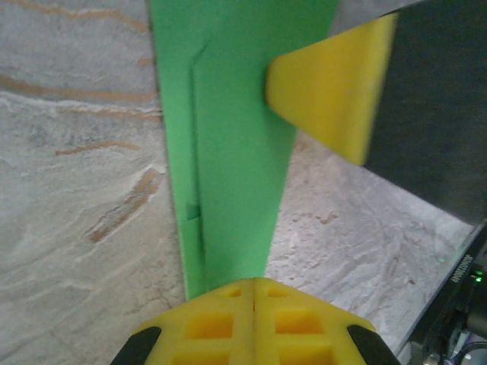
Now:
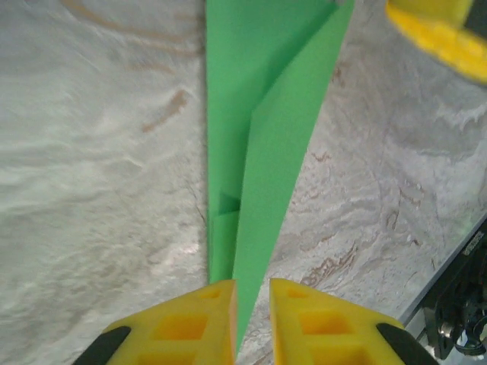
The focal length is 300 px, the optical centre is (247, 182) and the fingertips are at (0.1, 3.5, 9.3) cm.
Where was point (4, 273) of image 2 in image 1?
out of view
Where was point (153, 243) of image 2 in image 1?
out of view
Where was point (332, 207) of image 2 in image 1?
[334, 271]
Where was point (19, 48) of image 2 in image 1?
out of view
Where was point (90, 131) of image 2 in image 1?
[1, 258]
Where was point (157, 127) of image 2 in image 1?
[114, 229]
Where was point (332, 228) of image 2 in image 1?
[332, 293]
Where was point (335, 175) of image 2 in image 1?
[341, 234]
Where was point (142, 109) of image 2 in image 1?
[89, 209]
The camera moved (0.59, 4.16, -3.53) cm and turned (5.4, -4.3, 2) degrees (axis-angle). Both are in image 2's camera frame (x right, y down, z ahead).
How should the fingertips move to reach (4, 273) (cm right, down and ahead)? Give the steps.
Same point in image 1: out of view, so can't triangulate
Estimated depth ≈ 9.0 cm
Right of the camera = (x - centre x) · depth / focal length = (4 - 247) · 9.0 / 300 = -7.3 cm
Down from the camera = (y - centre y) · depth / focal length = (273 - 182) · 9.0 / 300 = 2.7 cm
Offset = (right, down, depth) - fingertips = (-7.3, 2.7, 9.0) - (0.1, 3.5, 9.3) = (-7.4, -0.8, -0.3) cm
Would closing now pinch that exact spot? no
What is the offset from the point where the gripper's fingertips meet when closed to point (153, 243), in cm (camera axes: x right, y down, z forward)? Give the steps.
Same point in image 1: out of view, so can't triangulate
Estimated depth ≈ 11.6 cm
Right of the camera = (x - centre x) · depth / focal length = (153 - 247) · 11.6 / 300 = -3.6 cm
Down from the camera = (y - centre y) · depth / focal length = (243 - 182) · 11.6 / 300 = 2.4 cm
Offset = (right, down, depth) - fingertips = (-3.6, 2.4, 11.6) - (0.1, 3.5, 9.3) = (-3.7, -1.1, 2.3) cm
Would closing now pinch that exact spot? no
